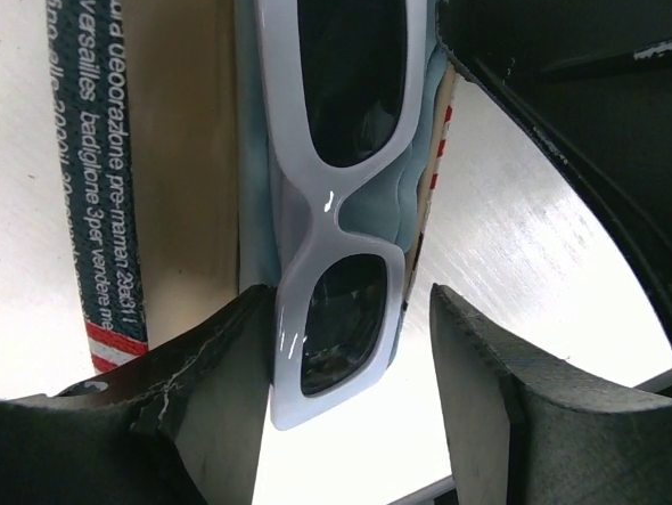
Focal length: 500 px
How much does the wrist need to advance for the fingertips to be even with the light blue cloth near (379, 211), in meters? A rough figure will do. Number only. -> 0.01
Is the gripper pointing at the light blue cloth near (379, 211) tightly enough, meaning within 0.01 m? -> No
